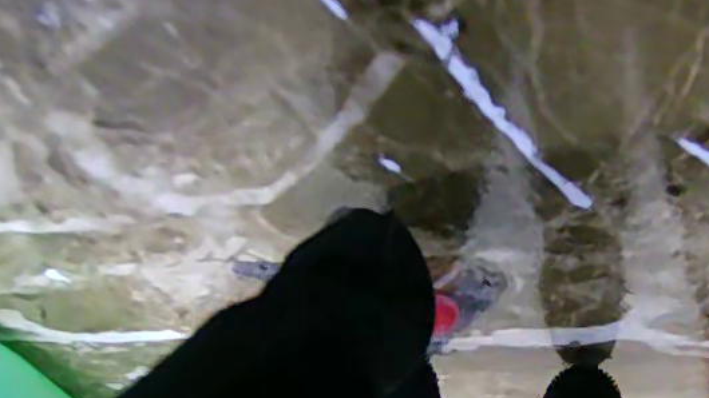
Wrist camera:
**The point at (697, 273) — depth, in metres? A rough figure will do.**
~0.12m

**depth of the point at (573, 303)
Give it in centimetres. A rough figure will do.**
~14cm

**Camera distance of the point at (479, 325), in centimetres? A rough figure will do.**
~15cm

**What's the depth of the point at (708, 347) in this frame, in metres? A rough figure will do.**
~0.15m

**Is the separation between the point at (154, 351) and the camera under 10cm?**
no

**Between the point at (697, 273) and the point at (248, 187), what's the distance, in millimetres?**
~79mm

